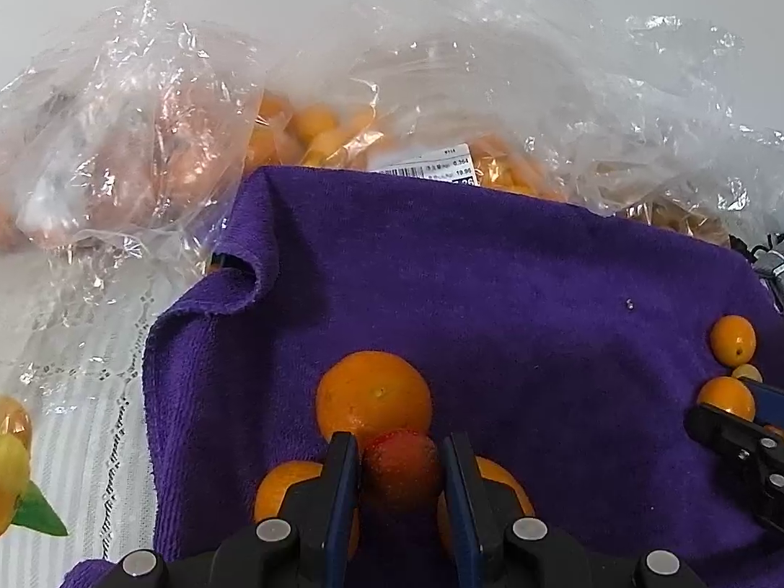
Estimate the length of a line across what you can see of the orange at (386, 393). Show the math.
Real size ~ 3.8 cm
Edge pixels: (316, 414), (426, 382)
Apparent size = sqrt((426 - 316)**2 + (414 - 382)**2) = 115 px
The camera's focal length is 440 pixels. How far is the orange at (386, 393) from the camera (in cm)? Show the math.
Depth = focal length * real size / apparent size = 440 * 3.8 / 115 = 14.5 cm
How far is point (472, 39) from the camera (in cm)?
22.1
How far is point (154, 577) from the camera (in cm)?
6.1
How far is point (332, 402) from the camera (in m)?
0.14
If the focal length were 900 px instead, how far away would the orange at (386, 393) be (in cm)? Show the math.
Depth = focal length * real size / apparent size = 900 * 3.8 / 115 = 29.7 cm
